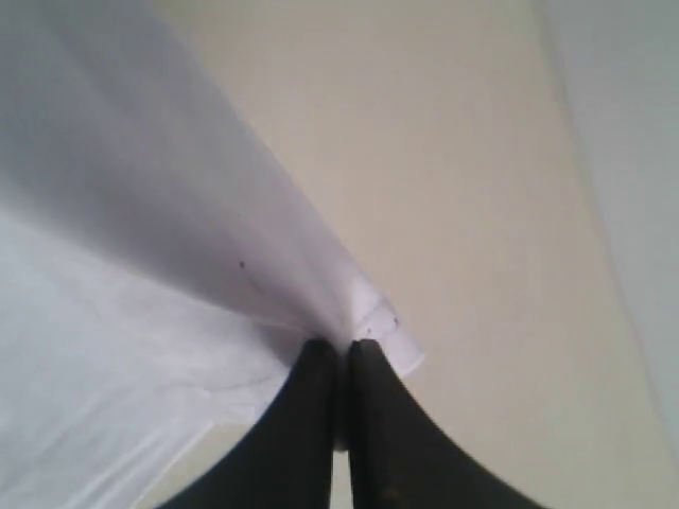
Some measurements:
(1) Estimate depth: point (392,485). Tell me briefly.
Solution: By my estimate, point (392,485) is 6.5 cm from the camera.
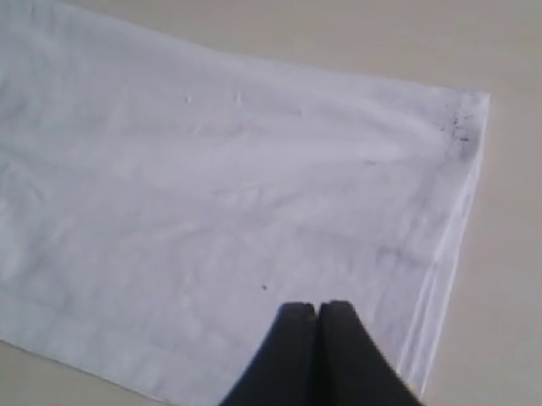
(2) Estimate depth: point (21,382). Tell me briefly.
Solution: By my estimate, point (21,382) is 38.9 cm from the camera.
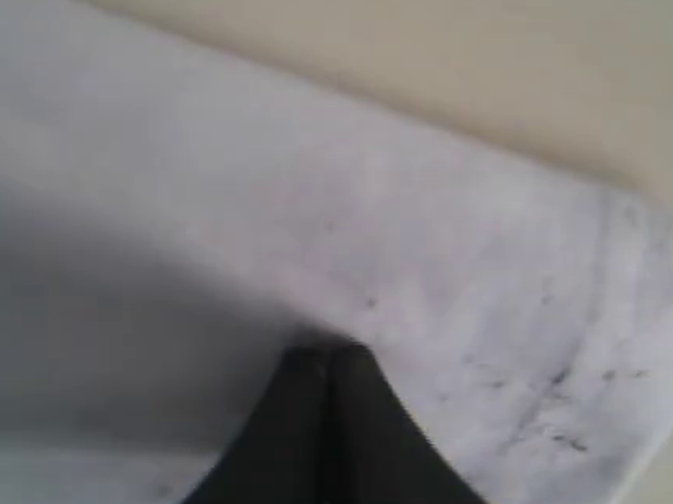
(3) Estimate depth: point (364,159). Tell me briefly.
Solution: By my estimate, point (364,159) is 11.3 cm from the camera.
